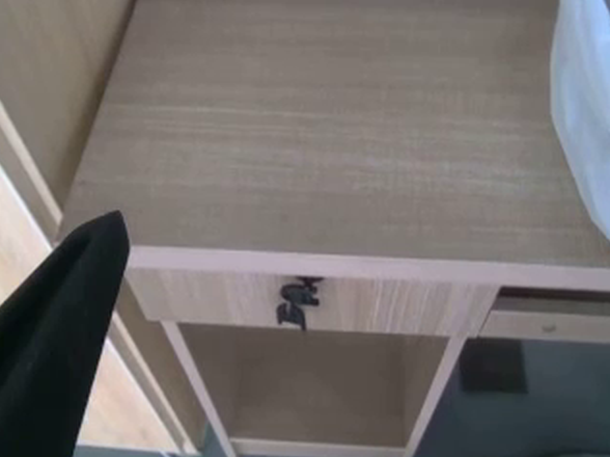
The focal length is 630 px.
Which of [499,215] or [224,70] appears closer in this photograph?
[499,215]

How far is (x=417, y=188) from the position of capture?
46.5 cm

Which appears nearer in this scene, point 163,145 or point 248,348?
point 163,145

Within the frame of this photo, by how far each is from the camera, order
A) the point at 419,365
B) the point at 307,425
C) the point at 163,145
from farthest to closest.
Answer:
the point at 307,425 > the point at 419,365 > the point at 163,145

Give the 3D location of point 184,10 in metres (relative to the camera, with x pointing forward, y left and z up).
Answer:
(0.584, 0.108, 0.194)

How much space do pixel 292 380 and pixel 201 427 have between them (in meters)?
0.175

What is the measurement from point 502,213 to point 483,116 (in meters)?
0.095

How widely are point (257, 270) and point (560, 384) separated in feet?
2.832

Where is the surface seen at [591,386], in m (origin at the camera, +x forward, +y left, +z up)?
(1.117, -0.505, -0.280)

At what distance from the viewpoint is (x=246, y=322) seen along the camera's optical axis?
1.809 ft

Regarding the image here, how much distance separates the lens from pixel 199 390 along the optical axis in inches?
29.91

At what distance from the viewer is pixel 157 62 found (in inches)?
21.36

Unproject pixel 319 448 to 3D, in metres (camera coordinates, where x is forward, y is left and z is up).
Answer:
(0.979, -0.021, -0.342)

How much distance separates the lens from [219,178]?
1.543 ft

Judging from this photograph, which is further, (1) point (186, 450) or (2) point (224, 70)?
(1) point (186, 450)

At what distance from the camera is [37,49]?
17.51 inches

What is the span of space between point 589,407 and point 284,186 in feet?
2.884

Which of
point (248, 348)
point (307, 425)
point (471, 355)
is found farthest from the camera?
point (471, 355)

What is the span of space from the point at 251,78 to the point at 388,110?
0.116 m

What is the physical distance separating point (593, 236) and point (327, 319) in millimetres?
218

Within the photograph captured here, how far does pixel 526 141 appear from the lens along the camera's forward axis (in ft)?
1.617

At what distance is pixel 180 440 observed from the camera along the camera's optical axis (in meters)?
0.962

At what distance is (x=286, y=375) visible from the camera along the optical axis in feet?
3.299
